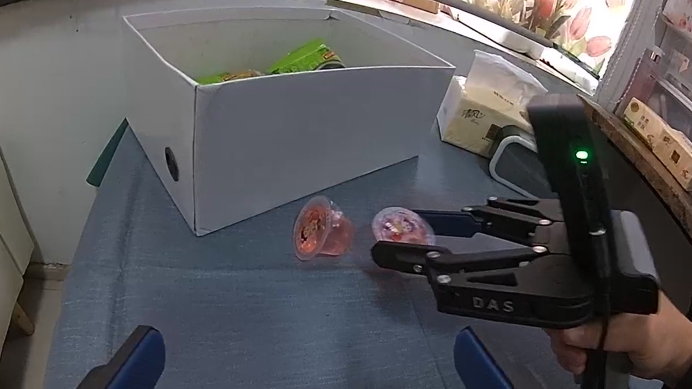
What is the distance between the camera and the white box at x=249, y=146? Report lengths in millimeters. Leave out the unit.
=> 228
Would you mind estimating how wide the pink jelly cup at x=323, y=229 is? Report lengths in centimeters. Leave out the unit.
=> 4.2
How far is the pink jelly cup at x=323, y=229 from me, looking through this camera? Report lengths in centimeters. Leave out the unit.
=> 24.6
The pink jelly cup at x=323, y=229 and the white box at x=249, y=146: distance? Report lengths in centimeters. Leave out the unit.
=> 7.6
